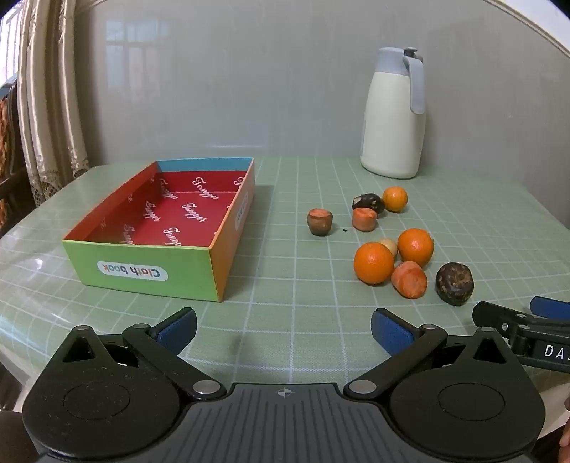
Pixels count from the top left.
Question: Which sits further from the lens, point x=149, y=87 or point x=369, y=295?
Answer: point x=149, y=87

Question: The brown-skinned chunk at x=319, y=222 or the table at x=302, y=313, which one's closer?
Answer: the table

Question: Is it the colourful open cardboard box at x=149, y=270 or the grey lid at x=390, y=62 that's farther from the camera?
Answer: the grey lid

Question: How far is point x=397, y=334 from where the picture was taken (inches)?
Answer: 4.1 inches

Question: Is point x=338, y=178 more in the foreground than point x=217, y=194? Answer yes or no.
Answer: no

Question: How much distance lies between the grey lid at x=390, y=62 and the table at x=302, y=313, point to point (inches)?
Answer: 17.9 inches

